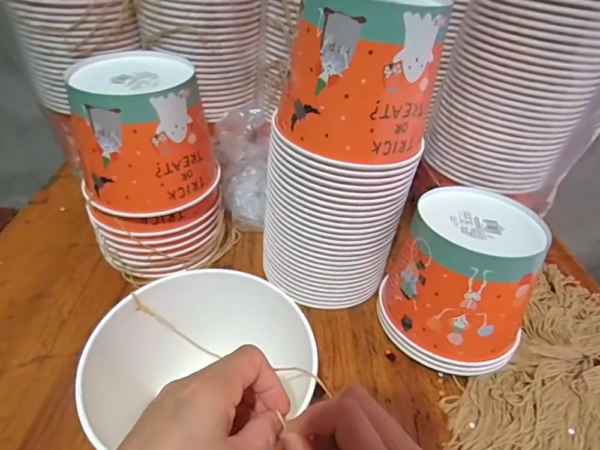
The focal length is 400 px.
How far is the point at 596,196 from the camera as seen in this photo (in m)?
1.124

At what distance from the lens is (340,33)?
0.321 m

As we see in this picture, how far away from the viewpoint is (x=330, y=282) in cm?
50.5

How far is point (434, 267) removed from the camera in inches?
15.63

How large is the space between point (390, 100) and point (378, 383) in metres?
0.292

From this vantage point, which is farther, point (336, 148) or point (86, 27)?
point (86, 27)

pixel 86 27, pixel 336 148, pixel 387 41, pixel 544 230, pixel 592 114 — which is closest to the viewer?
pixel 387 41

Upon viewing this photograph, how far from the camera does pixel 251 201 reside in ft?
1.901

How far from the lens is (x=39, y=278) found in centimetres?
49.8

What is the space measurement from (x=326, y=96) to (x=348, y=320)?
0.274m

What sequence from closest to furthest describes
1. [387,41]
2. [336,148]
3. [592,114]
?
[387,41], [336,148], [592,114]

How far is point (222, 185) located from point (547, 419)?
489 mm

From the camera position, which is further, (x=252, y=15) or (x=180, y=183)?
(x=252, y=15)

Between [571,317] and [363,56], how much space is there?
426 millimetres

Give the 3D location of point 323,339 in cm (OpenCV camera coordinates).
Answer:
(2.7, 13.5, 46.9)

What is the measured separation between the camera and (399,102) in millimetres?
348

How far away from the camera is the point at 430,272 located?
0.402 meters

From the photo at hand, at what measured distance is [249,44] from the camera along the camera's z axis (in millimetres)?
541

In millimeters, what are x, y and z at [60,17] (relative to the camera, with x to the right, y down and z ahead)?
(-293, -254, 487)

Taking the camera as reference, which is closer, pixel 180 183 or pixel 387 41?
pixel 387 41

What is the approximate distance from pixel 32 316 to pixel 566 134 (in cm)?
66.2

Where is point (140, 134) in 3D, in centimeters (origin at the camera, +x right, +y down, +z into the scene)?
(-16.2, -9.2, 40.2)

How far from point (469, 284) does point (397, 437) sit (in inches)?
7.76
